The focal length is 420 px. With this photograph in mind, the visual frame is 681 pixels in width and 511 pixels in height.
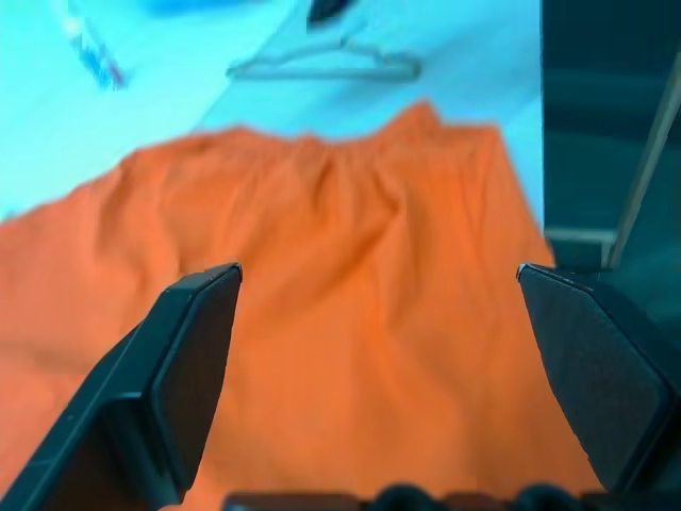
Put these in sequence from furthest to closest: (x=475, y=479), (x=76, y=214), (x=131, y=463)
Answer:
1. (x=76, y=214)
2. (x=475, y=479)
3. (x=131, y=463)

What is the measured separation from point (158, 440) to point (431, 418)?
0.159m

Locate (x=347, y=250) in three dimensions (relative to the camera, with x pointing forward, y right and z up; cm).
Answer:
(27.9, 0.5, 0.4)

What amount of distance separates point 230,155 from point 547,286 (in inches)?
14.01

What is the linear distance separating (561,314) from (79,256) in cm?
36.4

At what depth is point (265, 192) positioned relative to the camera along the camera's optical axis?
33.7 centimetres

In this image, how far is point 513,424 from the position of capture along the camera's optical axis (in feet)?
0.629

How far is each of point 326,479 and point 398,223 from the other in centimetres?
15.9

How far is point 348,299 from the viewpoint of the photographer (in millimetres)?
252

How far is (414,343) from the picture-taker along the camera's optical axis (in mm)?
225

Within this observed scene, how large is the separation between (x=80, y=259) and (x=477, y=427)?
320mm

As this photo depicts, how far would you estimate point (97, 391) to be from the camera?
0.201 feet

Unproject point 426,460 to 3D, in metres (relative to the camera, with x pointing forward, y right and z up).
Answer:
(0.186, 0.039, -0.091)

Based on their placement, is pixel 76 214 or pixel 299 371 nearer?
pixel 299 371

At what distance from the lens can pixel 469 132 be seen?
1.052 feet

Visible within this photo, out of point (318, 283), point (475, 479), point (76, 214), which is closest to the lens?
point (475, 479)

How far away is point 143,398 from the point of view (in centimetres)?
6.0

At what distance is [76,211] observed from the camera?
0.383m

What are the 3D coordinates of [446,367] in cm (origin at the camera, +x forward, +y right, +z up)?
(21.5, 5.5, -5.7)

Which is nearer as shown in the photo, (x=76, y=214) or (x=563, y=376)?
(x=563, y=376)

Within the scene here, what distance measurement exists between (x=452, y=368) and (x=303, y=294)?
10.0 cm

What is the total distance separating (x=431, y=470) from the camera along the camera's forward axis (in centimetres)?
18.3

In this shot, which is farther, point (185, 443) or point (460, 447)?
point (460, 447)
